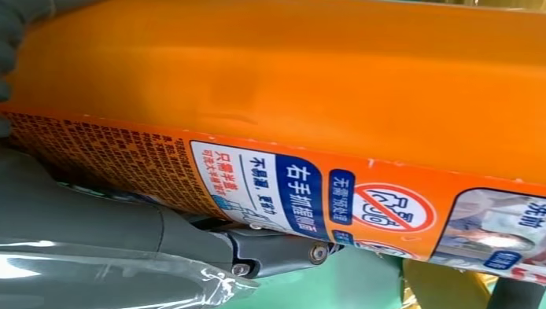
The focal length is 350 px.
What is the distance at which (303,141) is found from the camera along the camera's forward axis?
0.080 metres

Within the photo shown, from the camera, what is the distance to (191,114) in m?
0.087

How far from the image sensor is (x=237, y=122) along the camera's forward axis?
0.275 feet

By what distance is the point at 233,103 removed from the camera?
82 mm

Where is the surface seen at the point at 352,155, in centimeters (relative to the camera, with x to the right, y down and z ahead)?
(1.8, 0.0, 7.8)

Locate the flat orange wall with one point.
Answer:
(311, 82)

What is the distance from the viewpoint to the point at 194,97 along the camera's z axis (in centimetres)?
8.4

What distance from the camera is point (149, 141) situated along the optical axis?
0.094 meters

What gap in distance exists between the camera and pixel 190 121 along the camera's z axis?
3.44 inches

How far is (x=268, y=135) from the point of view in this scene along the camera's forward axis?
8.2 centimetres

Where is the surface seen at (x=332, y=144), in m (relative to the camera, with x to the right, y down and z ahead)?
(0.013, -0.002, 0.078)
